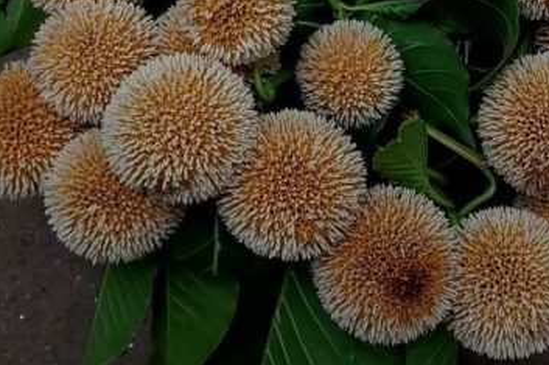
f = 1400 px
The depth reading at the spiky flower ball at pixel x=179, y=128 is 45.0 cm.
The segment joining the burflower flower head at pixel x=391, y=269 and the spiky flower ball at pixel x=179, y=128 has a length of 8.8 cm.
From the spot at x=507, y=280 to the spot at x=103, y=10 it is 16.7 cm.
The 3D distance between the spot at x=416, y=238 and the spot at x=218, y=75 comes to 8.9 cm.
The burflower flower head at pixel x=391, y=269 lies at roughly 47.7 cm from the camera.
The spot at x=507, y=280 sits 48.5 cm from the camera.
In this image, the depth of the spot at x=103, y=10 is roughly 47.9 cm.
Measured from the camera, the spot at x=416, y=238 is 48.2 cm away.
